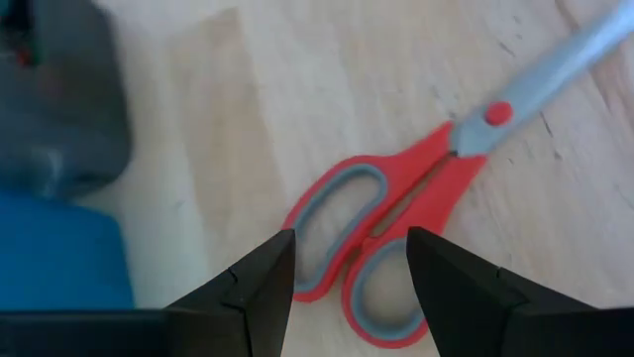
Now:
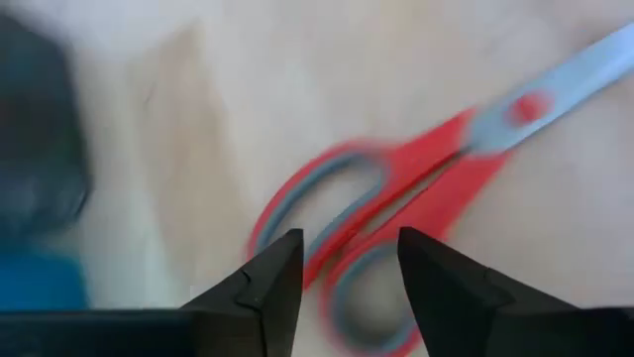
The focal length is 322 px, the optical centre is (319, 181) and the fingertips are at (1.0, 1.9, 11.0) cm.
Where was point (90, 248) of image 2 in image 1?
[130, 208]
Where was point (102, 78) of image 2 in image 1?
[144, 49]
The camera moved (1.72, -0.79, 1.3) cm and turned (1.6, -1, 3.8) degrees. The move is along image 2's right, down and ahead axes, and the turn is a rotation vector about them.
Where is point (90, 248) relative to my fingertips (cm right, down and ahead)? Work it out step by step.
In image 1: (130, 208)
Lens distortion: small
Corrected for the turn = (130, 208) rotated by (-1.6, 1, -3.8) degrees = (139, 229)
Shift in x = 139 - 90 = 49 px
Pixels from centre = 139 - 319 = -180 px
Depth = (focal length * move right - pixels from centre * move ahead) / shift = (322 * 1.72 - (-180) * 1.3) / 49 = (553.84 - (-234)) / 49 = 787.84 / 49 = 16.1 cm
Right of the camera: about -11.6 cm
Down from the camera: about 3.4 cm
From the fingertips = (right, down, depth) - fingertips = (-11.6, 3.4, 16.1) - (1.0, 1.9, 11.0) = (-12.6, 1.5, 5.1) cm
Between the fingers? no
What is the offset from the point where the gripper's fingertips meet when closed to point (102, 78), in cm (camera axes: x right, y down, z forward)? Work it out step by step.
In image 1: (144, 49)
Lens distortion: small
Corrected for the turn = (144, 49) rotated by (-1.6, 1, -3.8) degrees = (145, 72)
Shift in x = 145 - 102 = 43 px
Pixels from centre = 145 - 319 = -174 px
Depth = (focal length * move right - pixels from centre * move ahead) / shift = (322 * 1.72 - (-174) * 1.3) / 43 = (553.84 - (-226.2)) / 43 = 780.04 / 43 = 18.1 cm
Right of the camera: about -12.4 cm
Down from the camera: about -5.9 cm
From the fingertips = (right, down, depth) - fingertips = (-12.4, -5.9, 18.1) - (1.0, 1.9, 11.0) = (-13.4, -7.8, 7.1) cm
Between the fingers? no
